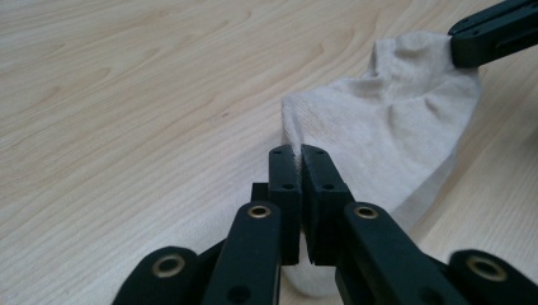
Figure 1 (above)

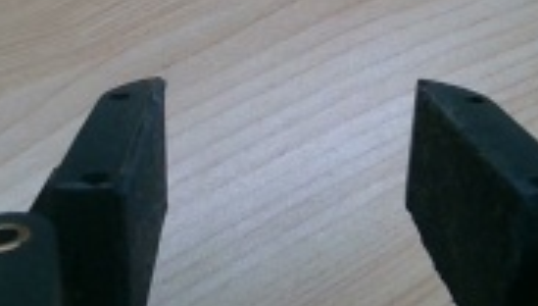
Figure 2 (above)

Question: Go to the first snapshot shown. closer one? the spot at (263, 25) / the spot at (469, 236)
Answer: The spot at (469, 236)

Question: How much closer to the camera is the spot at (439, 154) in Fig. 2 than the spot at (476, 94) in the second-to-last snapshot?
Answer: 6.7 centimeters

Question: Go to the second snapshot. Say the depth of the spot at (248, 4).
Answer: Around 21.3 centimeters

